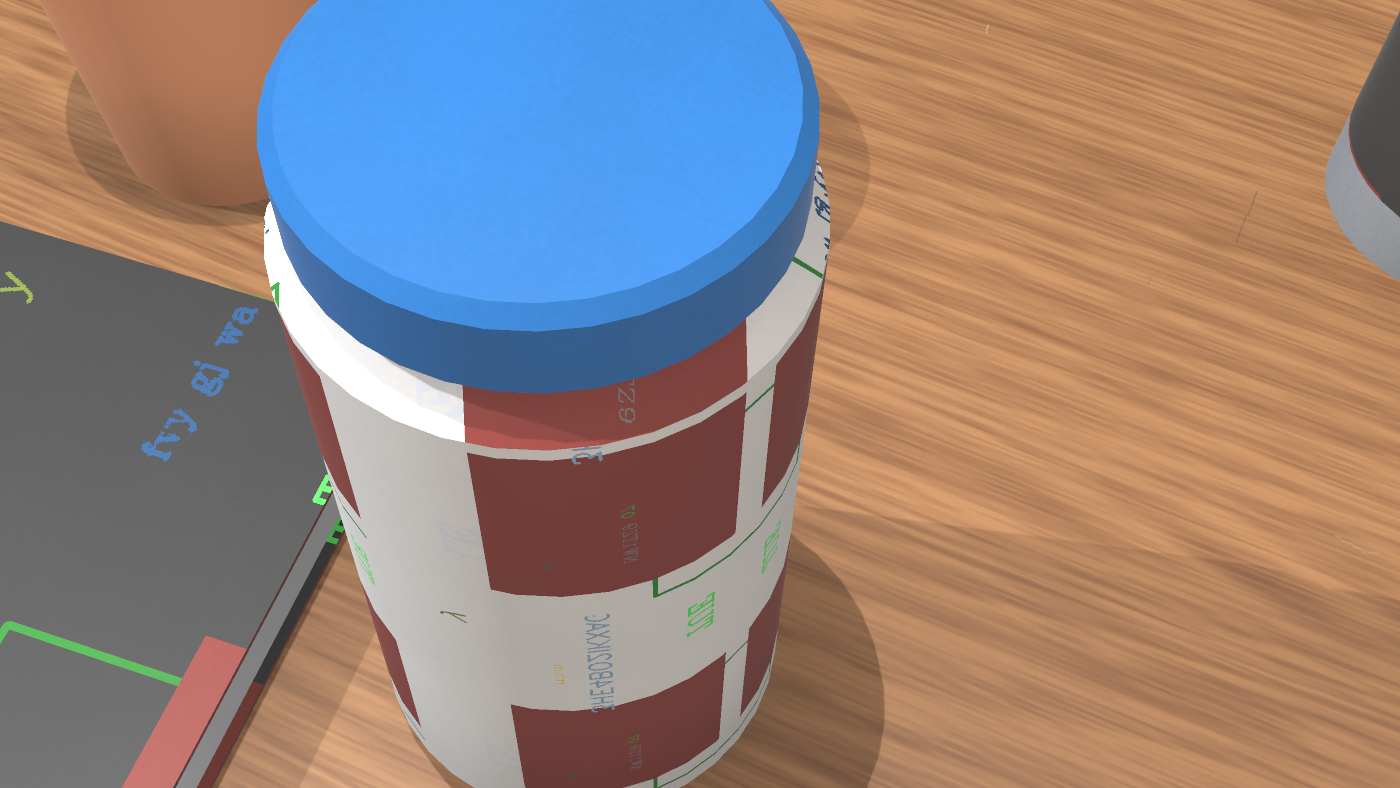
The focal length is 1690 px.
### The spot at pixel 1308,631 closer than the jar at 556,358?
No.

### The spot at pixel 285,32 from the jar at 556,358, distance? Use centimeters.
17.1

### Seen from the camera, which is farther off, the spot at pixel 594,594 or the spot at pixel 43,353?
spot at pixel 43,353

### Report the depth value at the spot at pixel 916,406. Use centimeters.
32.6

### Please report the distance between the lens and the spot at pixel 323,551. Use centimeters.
30.5

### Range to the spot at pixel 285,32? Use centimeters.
31.8

